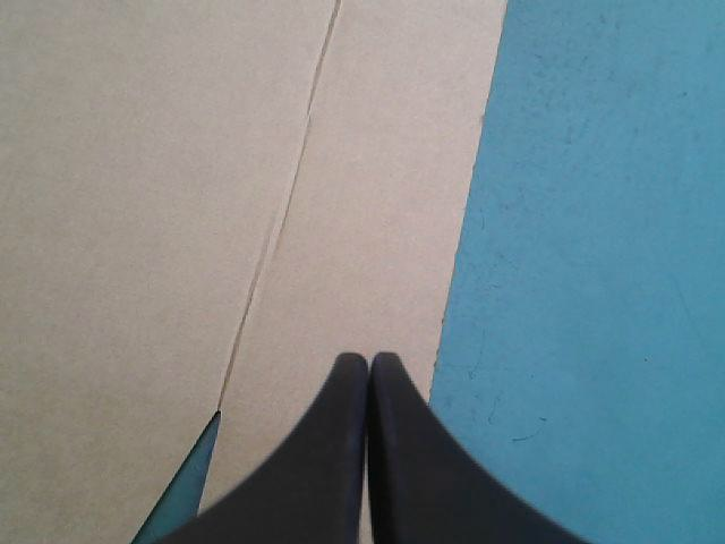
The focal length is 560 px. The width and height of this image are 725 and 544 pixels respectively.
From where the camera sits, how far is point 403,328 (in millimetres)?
251

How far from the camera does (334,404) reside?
0.095 meters

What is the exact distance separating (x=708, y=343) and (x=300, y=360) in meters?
0.225

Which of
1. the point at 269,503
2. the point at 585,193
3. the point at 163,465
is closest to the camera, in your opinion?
the point at 269,503

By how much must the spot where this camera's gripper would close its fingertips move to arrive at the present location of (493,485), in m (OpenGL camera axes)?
(0.016, 0.001, 0.049)

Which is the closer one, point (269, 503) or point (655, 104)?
point (269, 503)

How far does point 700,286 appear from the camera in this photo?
316mm

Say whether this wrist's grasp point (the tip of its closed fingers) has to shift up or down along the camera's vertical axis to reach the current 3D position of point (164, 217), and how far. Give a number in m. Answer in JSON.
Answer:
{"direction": "up", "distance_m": 0.045}

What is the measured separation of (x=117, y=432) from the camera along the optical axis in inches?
8.94

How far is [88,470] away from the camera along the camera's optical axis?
0.223 m

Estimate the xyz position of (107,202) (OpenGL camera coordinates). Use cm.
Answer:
(-11.4, 1.9, -25.2)

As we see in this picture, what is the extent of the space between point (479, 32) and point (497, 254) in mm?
121

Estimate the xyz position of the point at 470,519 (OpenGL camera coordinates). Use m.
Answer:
(0.012, -0.031, -0.064)

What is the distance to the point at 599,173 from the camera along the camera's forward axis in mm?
328

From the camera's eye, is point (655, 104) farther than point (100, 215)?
Yes

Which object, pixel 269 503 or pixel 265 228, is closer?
pixel 269 503

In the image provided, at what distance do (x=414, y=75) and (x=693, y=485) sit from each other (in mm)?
253

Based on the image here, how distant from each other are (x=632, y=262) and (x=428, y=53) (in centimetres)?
16.1

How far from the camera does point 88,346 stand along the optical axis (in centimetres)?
23.5

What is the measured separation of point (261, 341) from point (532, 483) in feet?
0.496

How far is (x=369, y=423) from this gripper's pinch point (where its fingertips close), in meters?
0.022

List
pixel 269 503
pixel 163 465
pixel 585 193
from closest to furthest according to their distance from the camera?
pixel 269 503 < pixel 163 465 < pixel 585 193

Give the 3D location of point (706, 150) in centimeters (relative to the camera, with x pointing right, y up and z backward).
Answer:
(20.7, 5.7, -33.9)

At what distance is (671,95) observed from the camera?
346 millimetres

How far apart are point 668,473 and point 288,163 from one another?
24.6 centimetres

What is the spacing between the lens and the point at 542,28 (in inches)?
13.79

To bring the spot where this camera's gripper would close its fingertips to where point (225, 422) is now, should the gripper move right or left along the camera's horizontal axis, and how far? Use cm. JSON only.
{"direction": "left", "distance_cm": 5.7}
